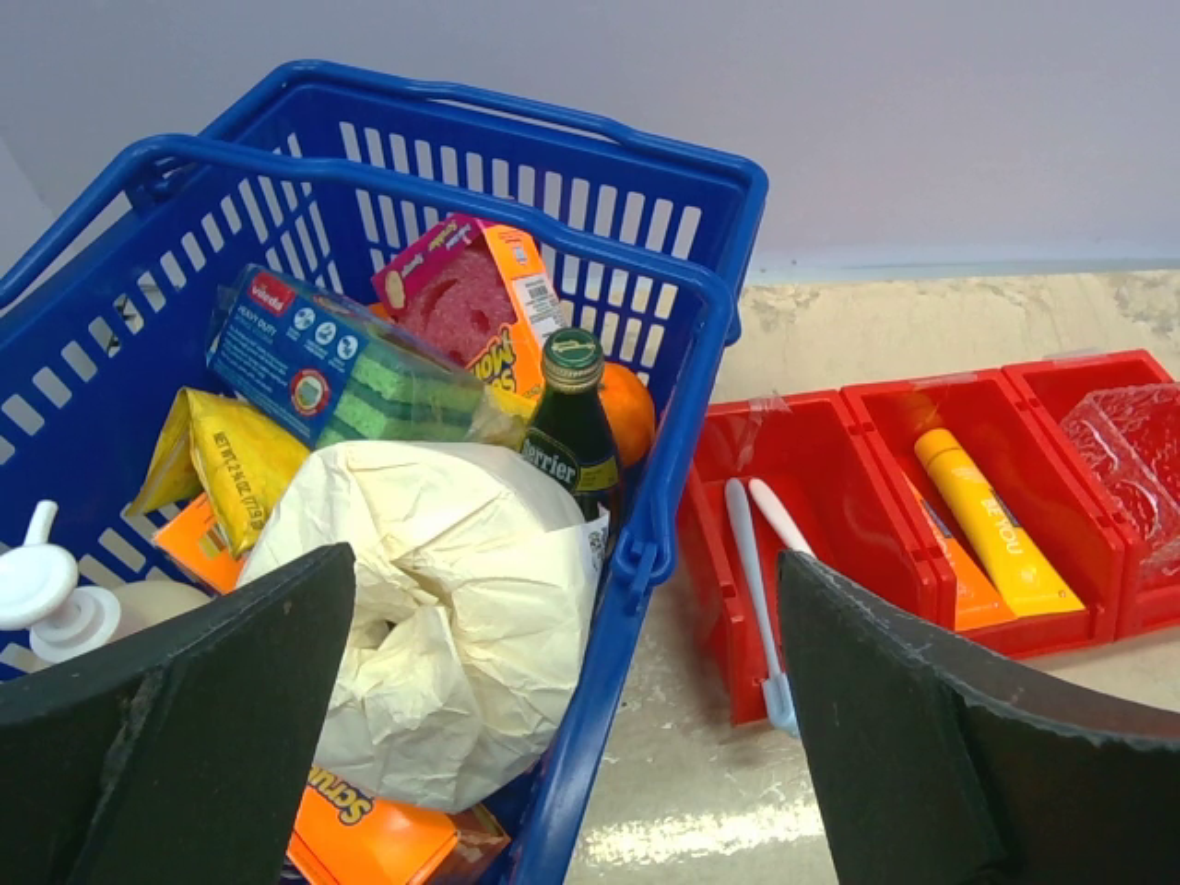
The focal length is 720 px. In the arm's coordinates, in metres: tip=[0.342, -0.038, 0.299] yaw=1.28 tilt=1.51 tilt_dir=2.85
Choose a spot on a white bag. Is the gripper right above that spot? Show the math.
White bag: pixel (476, 552)
Spot straight below the gripper: (560, 702)
Gap right in the picture ≈ -0.027 m
Gap up in the picture ≈ 0.038 m
Picture right, in the arm's axes = (cos(yaw), sin(yaw)) = (cos(1.28), sin(1.28)) = (0.287, 0.958)
Picture up, in the arm's axes = (-sin(yaw), cos(yaw)) = (-0.958, 0.287)
Move = gap right × picture right + gap up × picture up = -0.027 × (0.287, 0.958) + 0.038 × (-0.958, 0.287) = (-0.044, -0.015) m
Target = tip + move = (0.342, -0.038) + (-0.044, -0.015) = (0.298, -0.053) m
Distance to move = √((-0.044)² + (-0.015)²) = 0.046 m
Lined up (within 0.02 m)? 0.046 ≥ 0.02, so no
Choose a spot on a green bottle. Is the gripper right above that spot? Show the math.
Green bottle: pixel (566, 447)
Spot straight below the gripper: (560, 702)
Gap right in the picture ≈ -0.001 m
Gap up in the picture ≈ 0.142 m
Picture right, in the arm's axes = (cos(yaw), sin(yaw)) = (cos(1.28), sin(1.28)) = (0.287, 0.958)
Picture up, in the arm's axes = (-sin(yaw), cos(yaw)) = (-0.958, 0.287)
Move = gap right × picture right + gap up × picture up = -0.001 × (0.287, 0.958) + 0.142 × (-0.958, 0.287) = (-0.136, 0.040) m
Target = tip + move = (0.342, -0.038) + (-0.136, 0.040) = (0.206, 0.002) m
Distance to move = √((-0.136)² + 0.040²) = 0.142 m
Lined up (within 0.02 m)? 0.142 ≥ 0.02, so no
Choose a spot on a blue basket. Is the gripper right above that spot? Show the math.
Blue basket: pixel (100, 345)
Spot straight below the gripper: (560, 702)
Gap right in the picture ≈ -0.218 m
Gap up in the picture ≈ 0.169 m
Picture right, in the arm's axes = (cos(yaw), sin(yaw)) = (cos(1.28), sin(1.28)) = (0.287, 0.958)
Picture up, in the arm's axes = (-sin(yaw), cos(yaw)) = (-0.958, 0.287)
Move = gap right × picture right + gap up × picture up = -0.218 × (0.287, 0.958) + 0.169 × (-0.958, 0.287) = (-0.224, -0.160) m
Target = tip + move = (0.342, -0.038) + (-0.224, -0.160) = (0.118, -0.198) m
Distance to move = √((-0.224)² + (-0.160)²) = 0.275 m
Lined up (within 0.02 m)? 0.275 ≥ 0.02, so no
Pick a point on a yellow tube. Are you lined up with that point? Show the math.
Yellow tube: pixel (1029, 585)
Spot straight below the gripper: (560, 702)
Gap right in the picture ≈ 0.277 m
Gap up in the picture ≈ 0.125 m
Picture right, in the arm's axes = (cos(yaw), sin(yaw)) = (cos(1.28), sin(1.28)) = (0.287, 0.958)
Picture up, in the arm's axes = (-sin(yaw), cos(yaw)) = (-0.958, 0.287)
Move = gap right × picture right + gap up × picture up = 0.277 × (0.287, 0.958) + 0.125 × (-0.958, 0.287) = (-0.040, 0.301) m
Target = tip + move = (0.342, -0.038) + (-0.040, 0.301) = (0.302, 0.263) m
Distance to move = √((-0.040)² + 0.301²) = 0.304 m
Lined up (within 0.02 m)? 0.304 ≥ 0.02, so no
